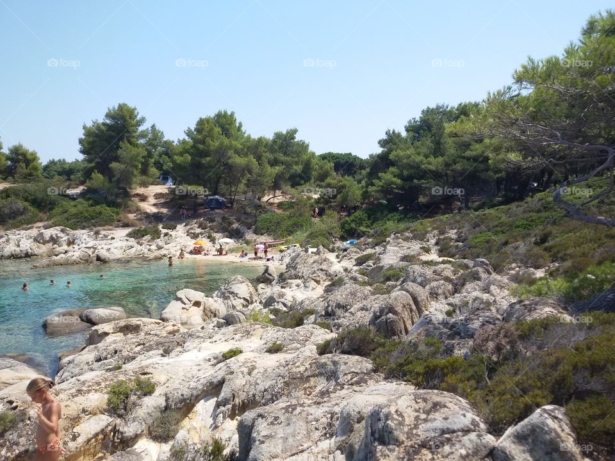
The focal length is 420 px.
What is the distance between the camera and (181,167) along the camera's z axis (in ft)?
181

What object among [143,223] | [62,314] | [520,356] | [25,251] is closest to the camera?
[520,356]

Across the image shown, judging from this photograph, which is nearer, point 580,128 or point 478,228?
point 580,128

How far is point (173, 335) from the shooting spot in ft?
54.3

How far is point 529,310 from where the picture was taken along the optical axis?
358 inches

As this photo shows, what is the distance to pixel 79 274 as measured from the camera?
1324 inches

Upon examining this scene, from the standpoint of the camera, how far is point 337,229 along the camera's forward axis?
1779 inches

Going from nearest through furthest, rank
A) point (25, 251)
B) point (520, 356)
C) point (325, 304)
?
point (520, 356)
point (325, 304)
point (25, 251)

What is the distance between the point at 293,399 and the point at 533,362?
4.23 meters

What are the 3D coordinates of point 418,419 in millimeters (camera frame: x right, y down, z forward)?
(1474, 2516, 5547)

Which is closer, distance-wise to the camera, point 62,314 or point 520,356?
point 520,356

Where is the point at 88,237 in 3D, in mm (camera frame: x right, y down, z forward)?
(-23242, 713, 44062)

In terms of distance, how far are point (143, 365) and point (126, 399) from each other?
1957 millimetres

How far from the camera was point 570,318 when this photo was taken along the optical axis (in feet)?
27.5

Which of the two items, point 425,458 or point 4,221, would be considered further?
point 4,221

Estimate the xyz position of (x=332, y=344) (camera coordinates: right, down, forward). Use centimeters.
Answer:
(62, 287, 1049)

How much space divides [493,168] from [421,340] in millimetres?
33490

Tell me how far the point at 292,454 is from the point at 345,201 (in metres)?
44.9

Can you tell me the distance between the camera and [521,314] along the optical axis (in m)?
9.07

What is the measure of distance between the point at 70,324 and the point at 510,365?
2092cm

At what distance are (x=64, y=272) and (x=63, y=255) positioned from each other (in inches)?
243

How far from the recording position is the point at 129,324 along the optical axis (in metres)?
18.4

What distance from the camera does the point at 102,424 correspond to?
871 cm
